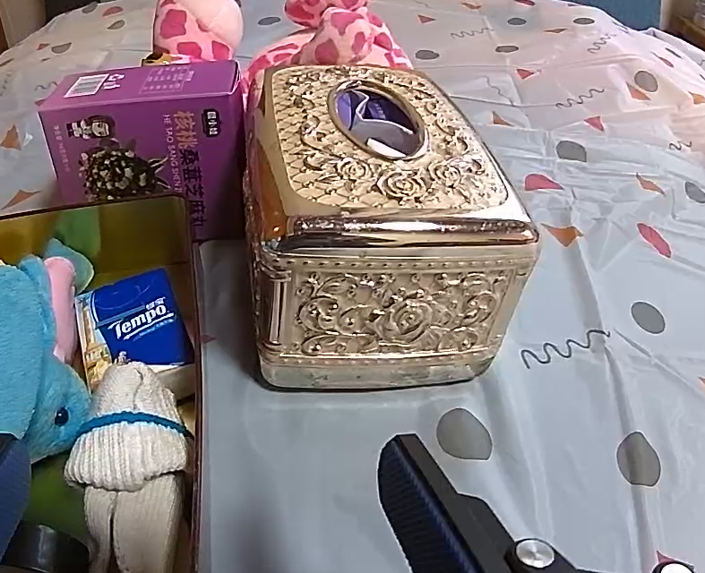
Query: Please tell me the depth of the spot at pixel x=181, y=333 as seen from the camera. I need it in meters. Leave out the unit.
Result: 0.246
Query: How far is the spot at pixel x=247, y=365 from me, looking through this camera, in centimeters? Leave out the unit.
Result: 27.1
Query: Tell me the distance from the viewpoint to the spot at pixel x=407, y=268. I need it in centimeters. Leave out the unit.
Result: 21.4
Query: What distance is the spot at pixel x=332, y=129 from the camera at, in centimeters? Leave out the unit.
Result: 24.6
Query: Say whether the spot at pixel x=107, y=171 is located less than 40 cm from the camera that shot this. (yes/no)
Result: Yes.
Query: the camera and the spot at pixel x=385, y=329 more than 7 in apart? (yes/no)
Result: Yes.
